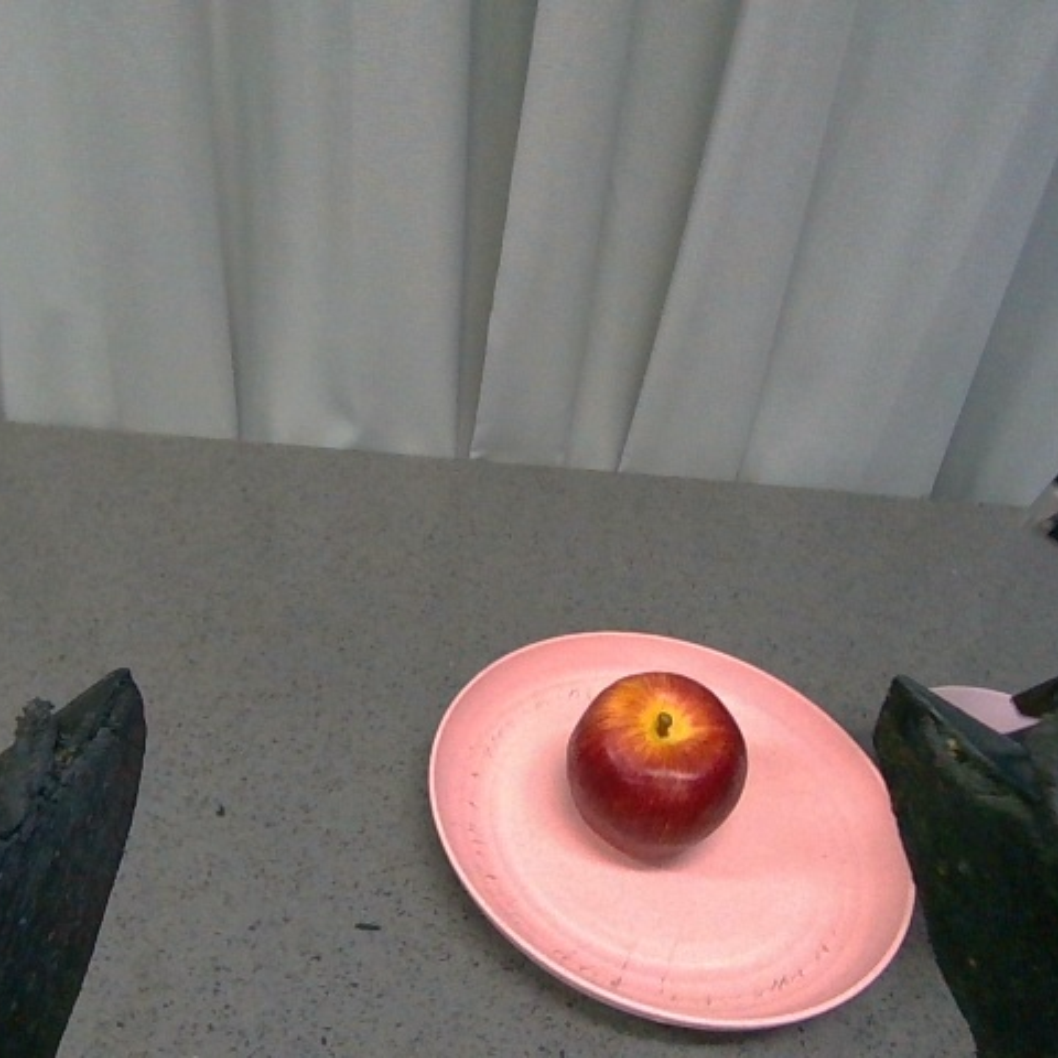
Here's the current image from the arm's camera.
To fit around the apple, the fingers should spread eight centimetres.
